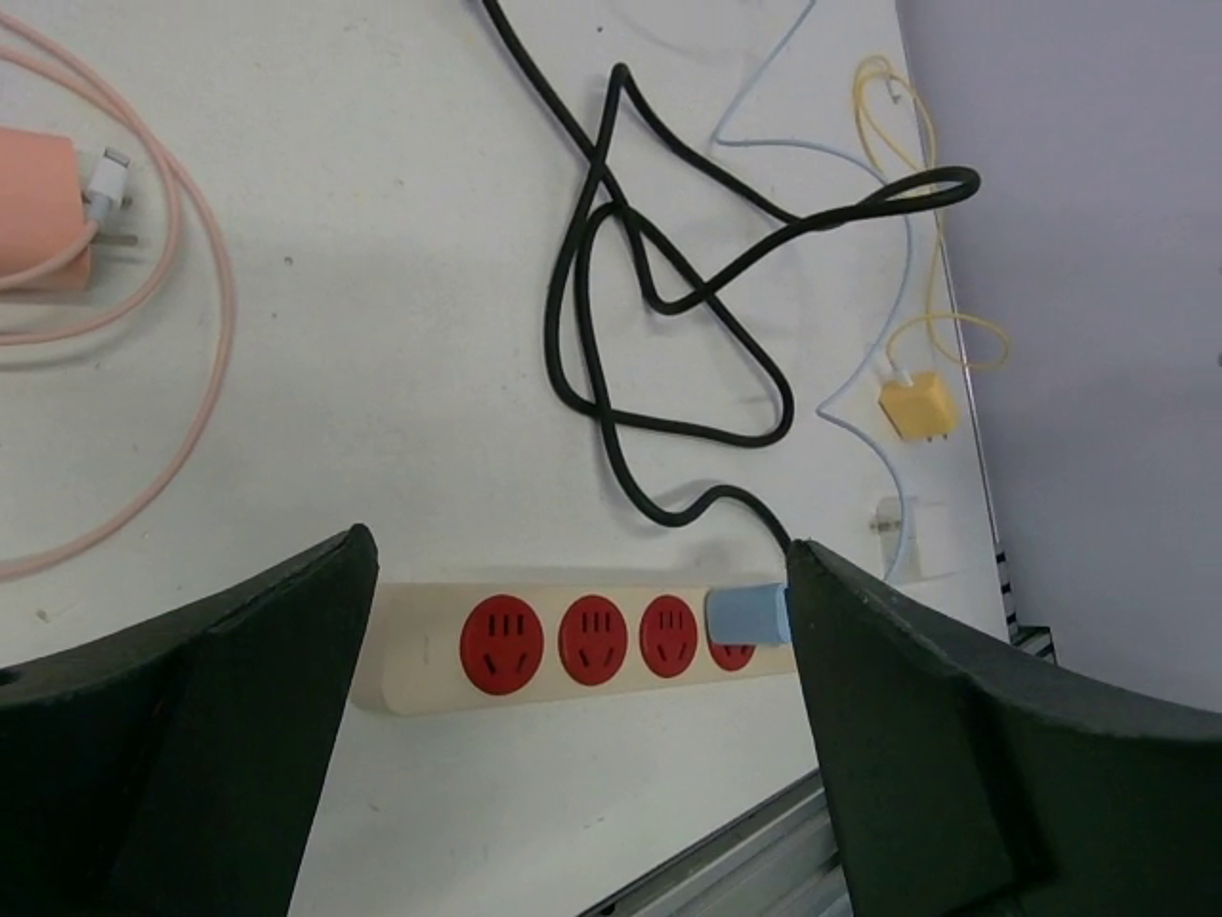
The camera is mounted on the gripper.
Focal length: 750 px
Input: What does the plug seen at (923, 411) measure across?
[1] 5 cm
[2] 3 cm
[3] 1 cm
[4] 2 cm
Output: 1
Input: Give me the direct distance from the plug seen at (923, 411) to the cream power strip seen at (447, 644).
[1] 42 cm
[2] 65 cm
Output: 1
